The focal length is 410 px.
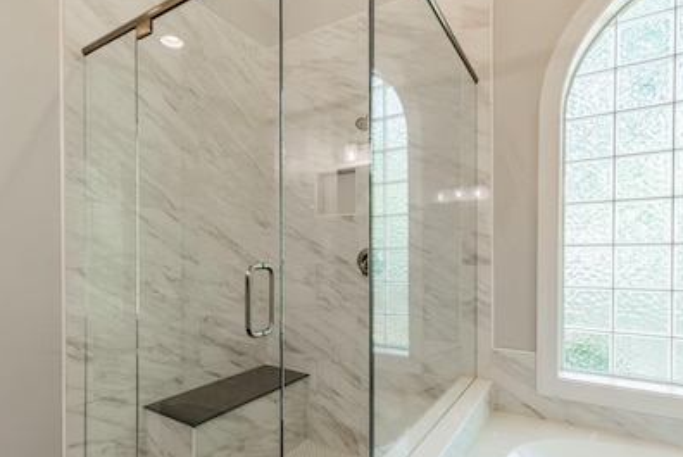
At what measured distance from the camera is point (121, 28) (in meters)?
1.74

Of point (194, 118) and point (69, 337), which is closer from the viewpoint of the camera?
point (69, 337)

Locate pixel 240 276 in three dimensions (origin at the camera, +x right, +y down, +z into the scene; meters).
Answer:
(-0.54, 0.26, 2.07)

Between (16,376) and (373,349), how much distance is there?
4.55 feet

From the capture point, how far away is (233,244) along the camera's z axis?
2.09 m

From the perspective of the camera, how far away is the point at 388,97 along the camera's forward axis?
4.44 feet

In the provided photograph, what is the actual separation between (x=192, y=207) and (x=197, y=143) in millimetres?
335

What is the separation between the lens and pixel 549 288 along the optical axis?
1.79 m

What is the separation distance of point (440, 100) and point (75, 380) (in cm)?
195

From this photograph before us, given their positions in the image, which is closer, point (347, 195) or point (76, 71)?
point (76, 71)

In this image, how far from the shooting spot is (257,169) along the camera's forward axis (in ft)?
7.30

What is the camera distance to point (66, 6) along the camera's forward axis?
1.73m

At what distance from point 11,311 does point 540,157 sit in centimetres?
224

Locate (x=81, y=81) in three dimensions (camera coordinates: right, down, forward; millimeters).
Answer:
(-1153, -637, 1771)

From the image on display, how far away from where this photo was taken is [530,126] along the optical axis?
75.0 inches

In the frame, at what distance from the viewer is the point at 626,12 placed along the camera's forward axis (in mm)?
1878

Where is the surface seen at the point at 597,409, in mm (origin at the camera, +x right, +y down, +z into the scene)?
(1040, 752, 1685)

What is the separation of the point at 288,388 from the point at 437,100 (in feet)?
5.29

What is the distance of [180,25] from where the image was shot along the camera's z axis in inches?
74.6

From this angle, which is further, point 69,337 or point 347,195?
point 347,195

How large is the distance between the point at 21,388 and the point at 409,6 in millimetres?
2045
